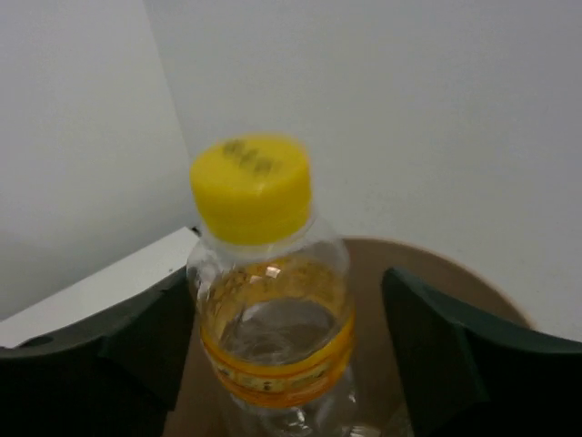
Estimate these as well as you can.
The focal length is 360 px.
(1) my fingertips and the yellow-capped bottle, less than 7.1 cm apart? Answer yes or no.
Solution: Yes.
